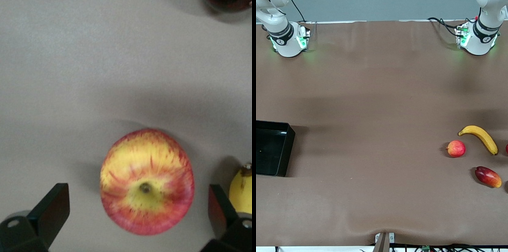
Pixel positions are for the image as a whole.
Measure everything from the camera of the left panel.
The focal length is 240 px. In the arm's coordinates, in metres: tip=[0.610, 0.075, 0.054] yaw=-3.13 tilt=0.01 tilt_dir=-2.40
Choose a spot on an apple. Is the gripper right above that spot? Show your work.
Apple: pixel (147, 181)
Spot straight below the gripper: (138, 197)
Offset right in the image ≈ 0.005 m
Offset up in the image ≈ 0.011 m
Image right, in the arm's axes = (cos(yaw), sin(yaw)) = (cos(-3.13), sin(-3.13)) = (-1.000, -0.012)
Image up, in the arm's axes = (-sin(yaw), cos(yaw)) = (0.012, -1.000)
Move = offset right * image right + offset up * image up = 0.005 * (-1.000, -0.012) + 0.011 * (0.012, -1.000) = (-0.005, -0.011) m
New position = tip + move = (0.610, 0.075) + (-0.005, -0.011) = (0.605, 0.064) m
Distance to move = sqrt((-0.005)^2 + (-0.011)^2) = 0.012 m
Lined up (within 0.02 m)? 0.012 < 0.02, so yes
